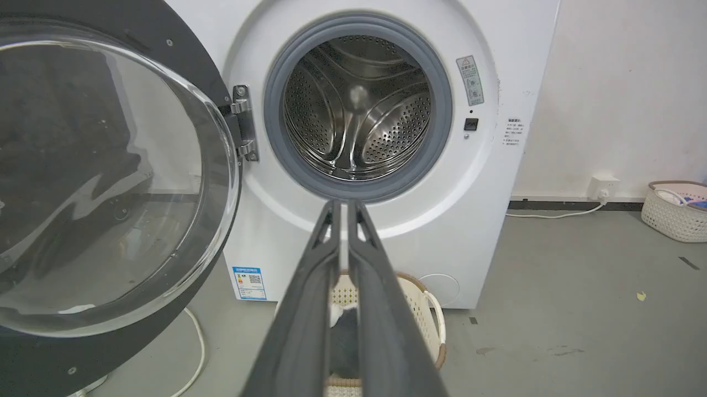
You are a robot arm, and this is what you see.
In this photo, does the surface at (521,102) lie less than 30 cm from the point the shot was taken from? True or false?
false
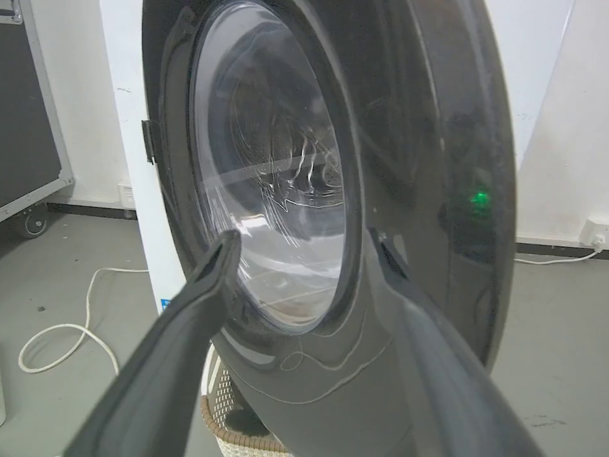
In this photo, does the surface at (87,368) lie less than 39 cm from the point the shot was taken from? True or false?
false
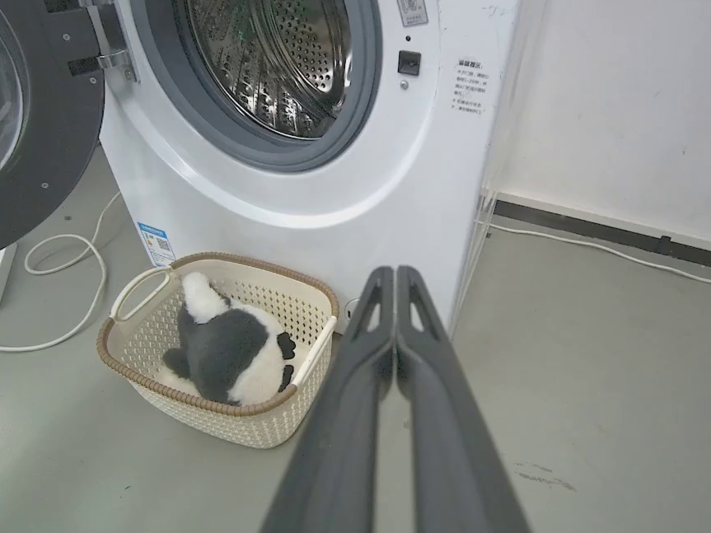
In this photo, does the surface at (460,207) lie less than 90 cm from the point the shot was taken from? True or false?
true
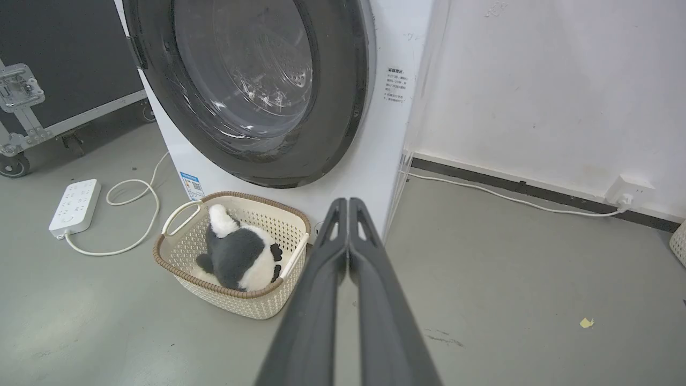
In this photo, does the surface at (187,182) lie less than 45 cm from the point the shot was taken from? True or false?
false
